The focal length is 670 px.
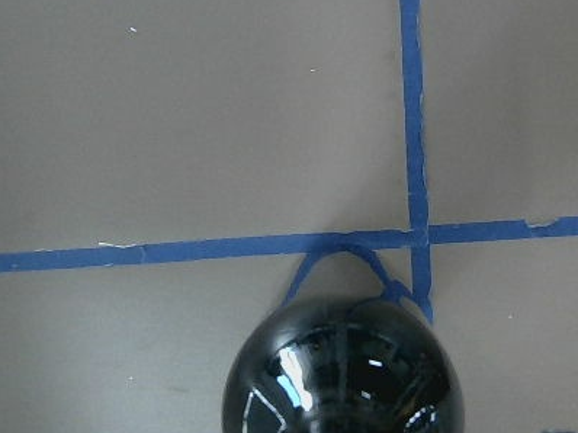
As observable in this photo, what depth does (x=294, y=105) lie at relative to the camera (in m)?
0.34

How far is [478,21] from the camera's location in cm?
32.9

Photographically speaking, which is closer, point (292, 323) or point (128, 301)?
point (292, 323)

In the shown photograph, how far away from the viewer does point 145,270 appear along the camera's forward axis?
0.35 metres

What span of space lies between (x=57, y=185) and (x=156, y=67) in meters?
0.08

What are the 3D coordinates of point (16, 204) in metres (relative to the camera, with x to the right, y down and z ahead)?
(-0.141, -0.006, 0.357)

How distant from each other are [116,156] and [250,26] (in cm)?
9.5

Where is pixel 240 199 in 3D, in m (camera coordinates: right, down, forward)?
(-0.025, -0.009, 0.347)

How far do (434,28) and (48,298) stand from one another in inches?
9.57

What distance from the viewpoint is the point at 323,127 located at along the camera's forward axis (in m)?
0.34

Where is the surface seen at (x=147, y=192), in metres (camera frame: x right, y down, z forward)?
(-0.073, -0.012, 0.351)

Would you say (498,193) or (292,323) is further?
(498,193)

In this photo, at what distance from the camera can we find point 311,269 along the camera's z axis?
0.35m

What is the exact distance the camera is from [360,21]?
33.4 cm

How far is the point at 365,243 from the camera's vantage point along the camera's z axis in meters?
0.34

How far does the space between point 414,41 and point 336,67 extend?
41 mm

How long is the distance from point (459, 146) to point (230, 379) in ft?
0.61

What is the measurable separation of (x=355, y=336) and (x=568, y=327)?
0.627 ft

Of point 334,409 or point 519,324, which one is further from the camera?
point 519,324

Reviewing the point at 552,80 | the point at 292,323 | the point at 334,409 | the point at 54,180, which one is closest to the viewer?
the point at 334,409

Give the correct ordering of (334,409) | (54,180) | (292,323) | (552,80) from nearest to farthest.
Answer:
(334,409)
(292,323)
(552,80)
(54,180)

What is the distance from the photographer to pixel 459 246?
341 mm

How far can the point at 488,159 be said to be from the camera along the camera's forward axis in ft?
1.10
